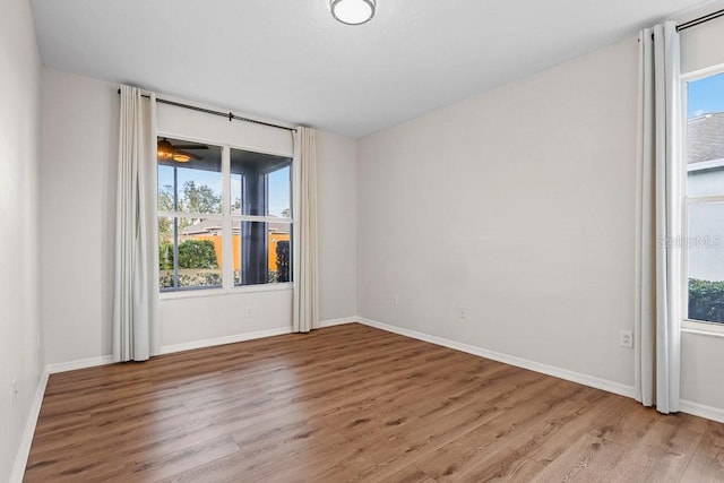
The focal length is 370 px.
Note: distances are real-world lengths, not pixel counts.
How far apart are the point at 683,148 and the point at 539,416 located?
2190mm

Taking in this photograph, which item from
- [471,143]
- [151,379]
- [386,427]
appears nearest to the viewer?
[386,427]

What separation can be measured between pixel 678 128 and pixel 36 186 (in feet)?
16.3

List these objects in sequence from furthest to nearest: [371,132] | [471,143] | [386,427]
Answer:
[371,132] → [471,143] → [386,427]

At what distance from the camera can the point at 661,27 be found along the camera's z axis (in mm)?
2639

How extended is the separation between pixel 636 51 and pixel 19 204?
14.3 ft

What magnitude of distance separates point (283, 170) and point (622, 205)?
12.8 feet

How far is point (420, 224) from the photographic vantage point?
4719mm

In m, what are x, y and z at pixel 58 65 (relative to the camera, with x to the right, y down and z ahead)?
(-2.76, -1.61, 3.38)

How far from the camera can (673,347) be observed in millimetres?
2576

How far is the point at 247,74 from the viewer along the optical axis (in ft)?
11.7

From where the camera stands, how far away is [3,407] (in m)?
1.65

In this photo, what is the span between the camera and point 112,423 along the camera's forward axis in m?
2.44

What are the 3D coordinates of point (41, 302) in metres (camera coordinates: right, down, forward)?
(-2.80, 0.53, 3.25)

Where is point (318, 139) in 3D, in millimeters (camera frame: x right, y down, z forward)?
(-626, -1463, 5340)

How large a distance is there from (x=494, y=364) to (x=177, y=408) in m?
2.80

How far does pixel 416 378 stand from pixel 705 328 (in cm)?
212

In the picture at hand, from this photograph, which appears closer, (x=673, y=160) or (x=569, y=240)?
(x=673, y=160)

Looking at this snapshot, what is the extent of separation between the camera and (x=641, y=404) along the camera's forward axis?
2.70 meters

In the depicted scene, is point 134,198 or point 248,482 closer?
point 248,482

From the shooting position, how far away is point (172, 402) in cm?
278

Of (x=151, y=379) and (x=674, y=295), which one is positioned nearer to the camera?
(x=674, y=295)

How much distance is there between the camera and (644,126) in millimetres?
2693
